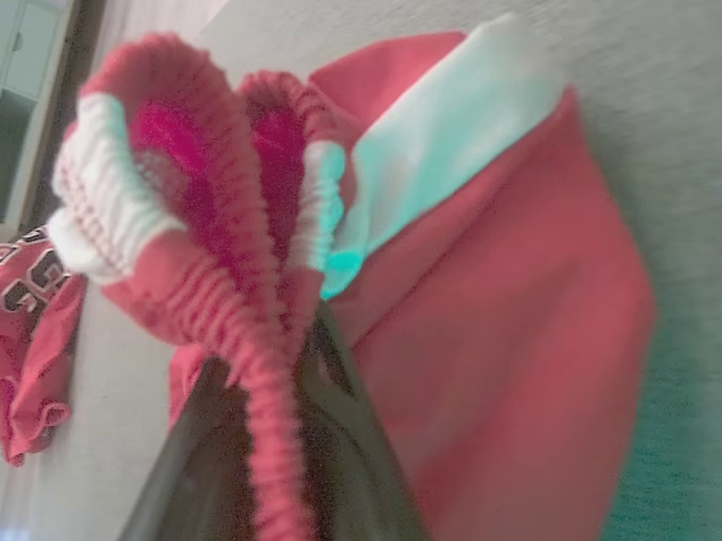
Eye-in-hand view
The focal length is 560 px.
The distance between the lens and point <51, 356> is 42.7 cm.
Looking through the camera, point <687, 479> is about 12.6 cm away.
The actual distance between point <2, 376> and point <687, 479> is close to 47.5 cm.
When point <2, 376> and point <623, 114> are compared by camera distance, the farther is point <2, 376>.
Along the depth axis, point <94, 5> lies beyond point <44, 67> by 41.0 cm.
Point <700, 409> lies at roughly 12.7 cm from the camera.
